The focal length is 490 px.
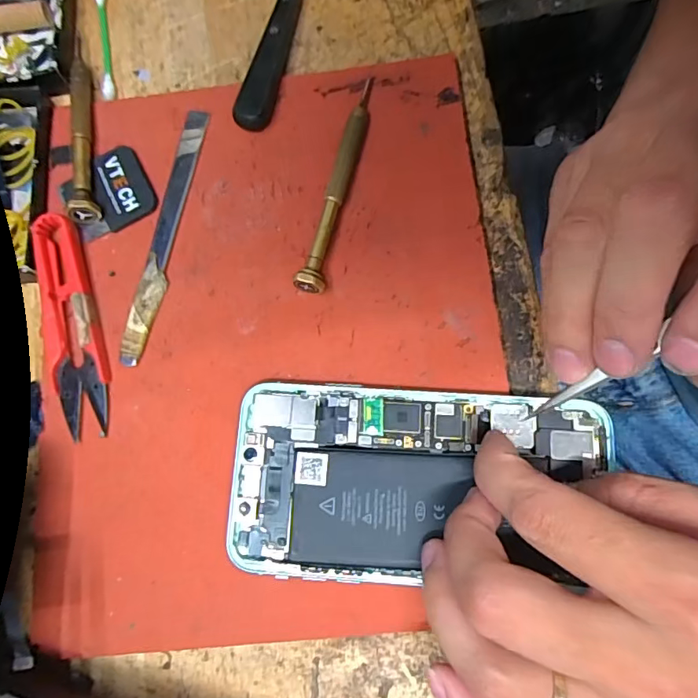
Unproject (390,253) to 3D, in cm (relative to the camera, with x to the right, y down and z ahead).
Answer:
(1.9, -4.3, 22.1)

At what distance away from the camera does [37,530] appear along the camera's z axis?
205 millimetres

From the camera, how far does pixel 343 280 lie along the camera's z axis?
0.220m

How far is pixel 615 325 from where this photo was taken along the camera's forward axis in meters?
0.151

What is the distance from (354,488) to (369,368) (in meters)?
0.051

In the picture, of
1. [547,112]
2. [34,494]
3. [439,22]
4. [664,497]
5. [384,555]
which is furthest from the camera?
[547,112]

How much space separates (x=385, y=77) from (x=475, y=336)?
13.6 cm

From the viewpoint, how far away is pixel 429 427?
0.655ft

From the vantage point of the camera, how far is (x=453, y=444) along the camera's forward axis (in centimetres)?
19.7

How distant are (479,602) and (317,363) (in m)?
0.112

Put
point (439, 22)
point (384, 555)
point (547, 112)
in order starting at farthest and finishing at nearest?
1. point (547, 112)
2. point (439, 22)
3. point (384, 555)

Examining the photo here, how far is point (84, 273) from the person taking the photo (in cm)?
21.9

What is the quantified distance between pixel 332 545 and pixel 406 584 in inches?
1.26

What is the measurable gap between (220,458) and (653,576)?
0.155 m

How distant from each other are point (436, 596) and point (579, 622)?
0.044 meters

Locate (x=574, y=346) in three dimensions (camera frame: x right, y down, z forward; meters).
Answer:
(0.077, -0.001, 0.166)

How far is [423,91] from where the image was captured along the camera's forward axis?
23.6 cm

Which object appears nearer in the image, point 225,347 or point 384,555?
point 384,555

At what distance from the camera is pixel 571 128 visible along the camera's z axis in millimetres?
702

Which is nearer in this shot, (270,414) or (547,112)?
(270,414)

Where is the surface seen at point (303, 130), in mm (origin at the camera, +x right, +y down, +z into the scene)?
(-22, -106, 236)

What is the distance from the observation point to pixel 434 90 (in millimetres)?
235

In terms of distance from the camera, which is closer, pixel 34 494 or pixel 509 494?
pixel 509 494
